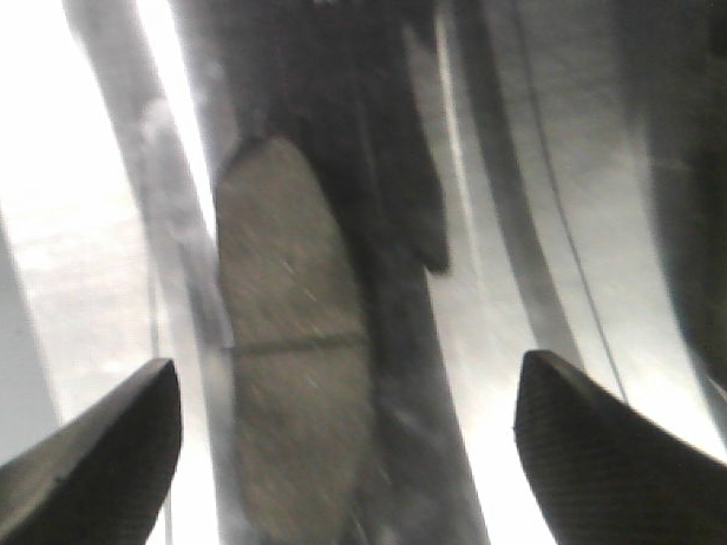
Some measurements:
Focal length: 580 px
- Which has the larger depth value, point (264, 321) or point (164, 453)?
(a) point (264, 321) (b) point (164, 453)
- (a)
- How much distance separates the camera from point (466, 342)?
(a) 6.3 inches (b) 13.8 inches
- (a)
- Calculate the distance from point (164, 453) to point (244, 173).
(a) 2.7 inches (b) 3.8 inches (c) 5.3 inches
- (a)
